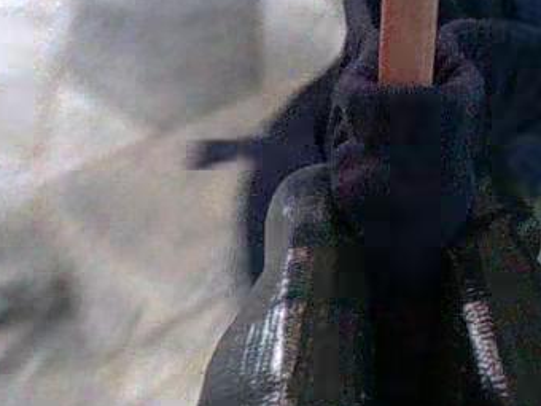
1. Need to know if point (x=70, y=107) is further from the camera than point (x=27, y=349). (Y/N)
Y
2. What's the camera's distance to point (x=296, y=183)? Measure in cm.
8.0 cm
3. Which is the far one, point (x=139, y=148) or point (x=376, y=255)?
point (x=139, y=148)
